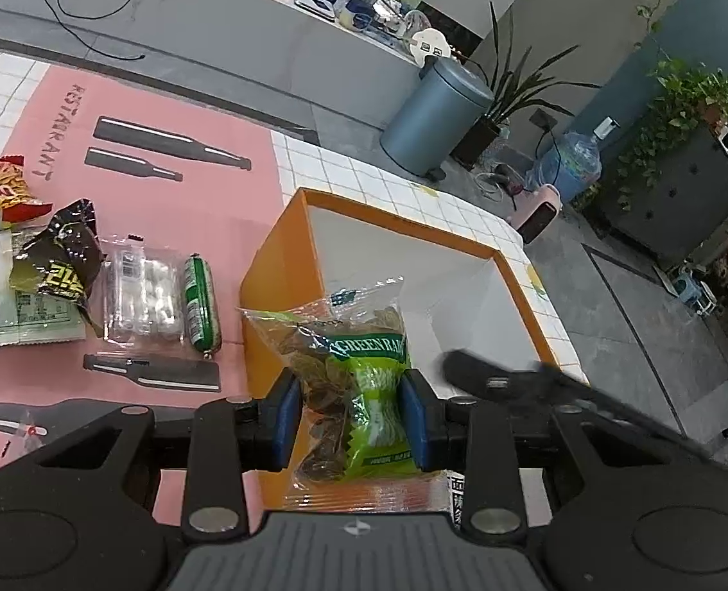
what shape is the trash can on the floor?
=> cylindrical
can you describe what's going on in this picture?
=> a black gripper is holding a clear and green snack packet by an open box with orange sides and a white inside. other small packets lie on a pink mat with bottle drawings. in the background there are plants, a bin and a water bottle on a grey tiled floor.
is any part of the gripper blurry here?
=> yes, a dark part on the right
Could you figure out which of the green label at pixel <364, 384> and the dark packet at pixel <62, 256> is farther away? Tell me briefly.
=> The dark packet is the more distant one.
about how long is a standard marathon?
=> about 42 kilometres
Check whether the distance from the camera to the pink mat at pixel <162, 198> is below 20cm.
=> no
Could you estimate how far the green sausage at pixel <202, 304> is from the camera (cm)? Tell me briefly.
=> About 33.0cm from the camera.
